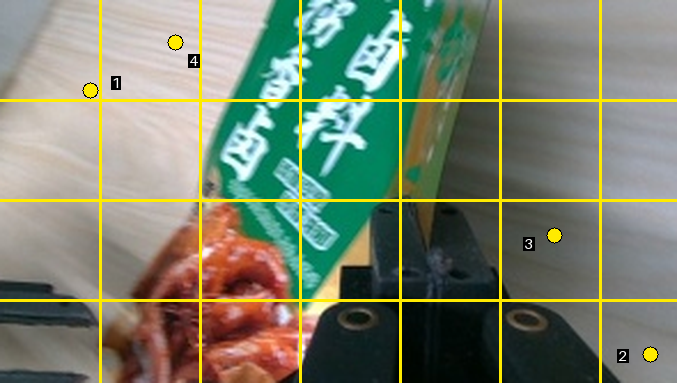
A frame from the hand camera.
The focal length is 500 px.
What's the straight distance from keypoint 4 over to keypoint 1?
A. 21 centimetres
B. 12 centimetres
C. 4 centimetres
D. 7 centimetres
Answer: D
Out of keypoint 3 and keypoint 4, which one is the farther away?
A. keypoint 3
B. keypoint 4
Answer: B
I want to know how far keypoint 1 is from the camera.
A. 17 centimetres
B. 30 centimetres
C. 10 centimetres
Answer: B
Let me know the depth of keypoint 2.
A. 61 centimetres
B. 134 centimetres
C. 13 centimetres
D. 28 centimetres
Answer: C
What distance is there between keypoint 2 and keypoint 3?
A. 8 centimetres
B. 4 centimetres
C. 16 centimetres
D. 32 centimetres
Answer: B
